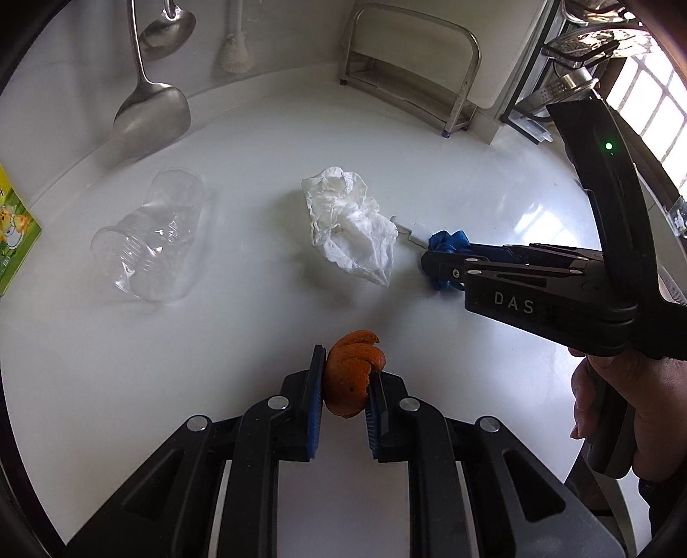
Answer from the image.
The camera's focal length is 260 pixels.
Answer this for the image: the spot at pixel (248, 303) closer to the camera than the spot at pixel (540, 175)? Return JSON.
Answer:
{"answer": true}
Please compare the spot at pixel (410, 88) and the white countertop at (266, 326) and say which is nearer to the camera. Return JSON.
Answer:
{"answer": "white countertop at (266, 326)"}
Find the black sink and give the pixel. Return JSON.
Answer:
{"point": null}
